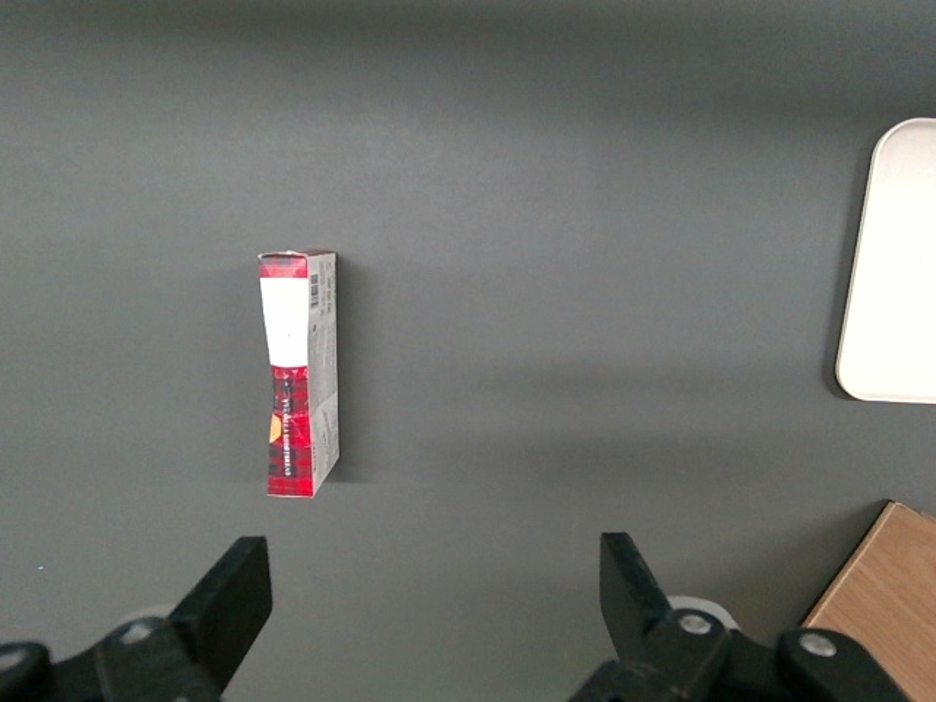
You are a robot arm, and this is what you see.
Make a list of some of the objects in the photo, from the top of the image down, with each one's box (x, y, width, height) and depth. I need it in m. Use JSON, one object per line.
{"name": "white rectangular tray", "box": [837, 118, 99, 286], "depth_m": 0.550}
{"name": "red and white box", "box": [259, 250, 80, 247], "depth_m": 0.439}
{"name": "brown wooden board", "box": [804, 502, 132, 199], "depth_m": 0.552}

